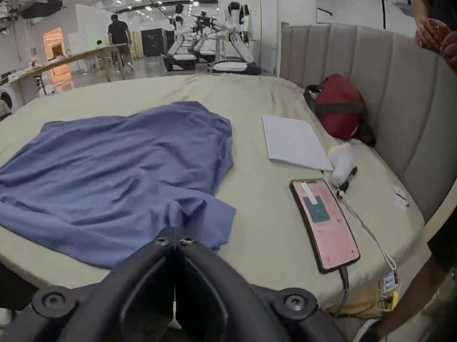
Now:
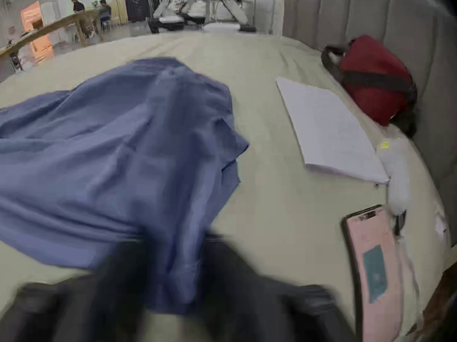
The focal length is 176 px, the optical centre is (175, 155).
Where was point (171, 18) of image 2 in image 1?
[185, 56]
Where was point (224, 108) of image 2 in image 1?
[227, 133]
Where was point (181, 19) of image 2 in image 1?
[194, 57]
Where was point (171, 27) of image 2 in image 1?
[184, 64]
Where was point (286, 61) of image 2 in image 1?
[275, 100]
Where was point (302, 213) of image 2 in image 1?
[266, 179]
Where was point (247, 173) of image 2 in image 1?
[238, 162]
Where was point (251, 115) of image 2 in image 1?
[243, 137]
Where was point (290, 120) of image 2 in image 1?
[266, 139]
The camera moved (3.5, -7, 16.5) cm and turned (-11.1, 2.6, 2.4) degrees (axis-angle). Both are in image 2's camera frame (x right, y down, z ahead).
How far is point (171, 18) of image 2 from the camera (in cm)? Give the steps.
Match in image 1: (185, 56)
Lens distortion: too large to triangulate
Depth by eye ~ 279.4 cm
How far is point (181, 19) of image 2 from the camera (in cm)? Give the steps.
Match in image 1: (194, 57)
Lens distortion: too large to triangulate
Depth by eye ~ 282.7 cm
